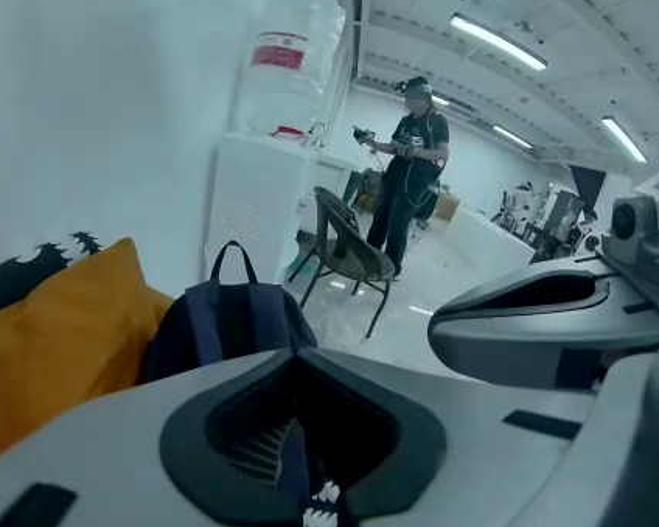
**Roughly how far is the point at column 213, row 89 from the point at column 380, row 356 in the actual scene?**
4.6 feet

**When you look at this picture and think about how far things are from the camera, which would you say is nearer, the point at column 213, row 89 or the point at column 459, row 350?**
the point at column 459, row 350

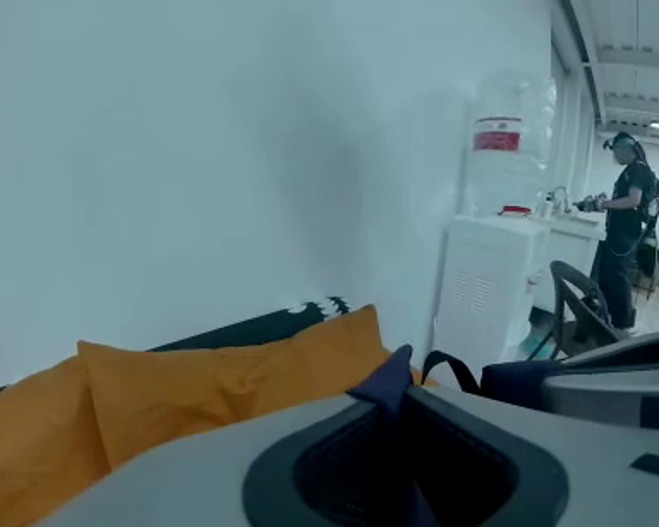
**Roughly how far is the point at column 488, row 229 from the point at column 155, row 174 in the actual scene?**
2.6 feet

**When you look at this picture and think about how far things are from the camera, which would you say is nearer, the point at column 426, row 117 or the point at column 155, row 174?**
the point at column 155, row 174

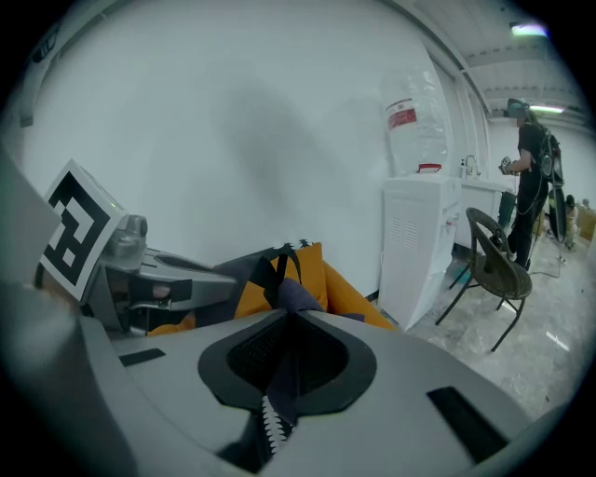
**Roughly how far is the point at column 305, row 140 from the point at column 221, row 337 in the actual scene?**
2.0 feet

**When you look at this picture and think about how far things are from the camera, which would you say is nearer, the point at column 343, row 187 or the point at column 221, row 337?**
the point at column 221, row 337

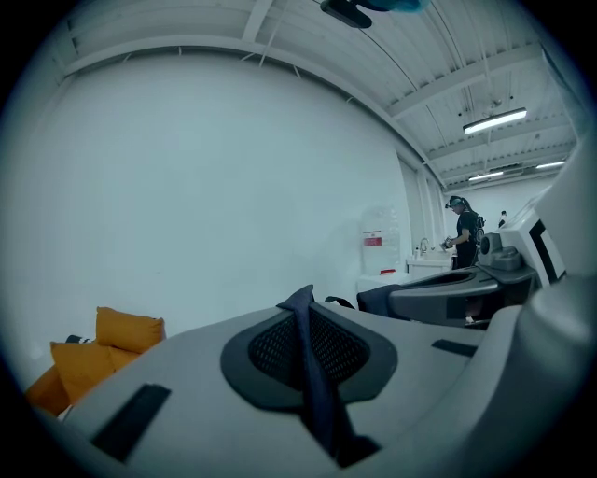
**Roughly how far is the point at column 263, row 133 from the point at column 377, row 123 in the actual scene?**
6.1 feet

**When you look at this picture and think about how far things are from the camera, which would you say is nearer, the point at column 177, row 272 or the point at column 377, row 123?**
the point at column 177, row 272

